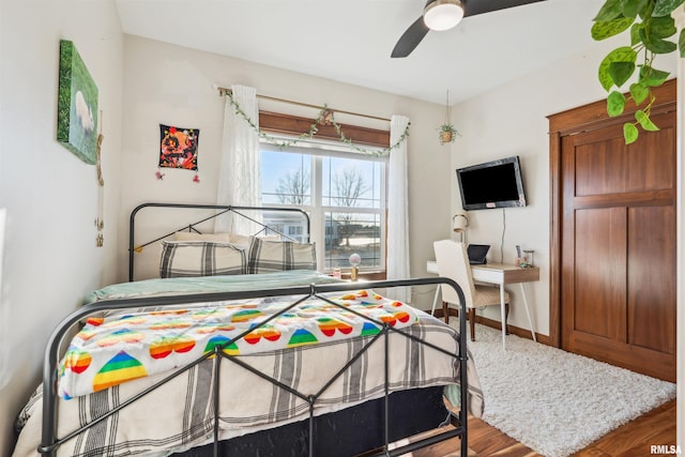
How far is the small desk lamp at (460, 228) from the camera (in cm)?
409.0
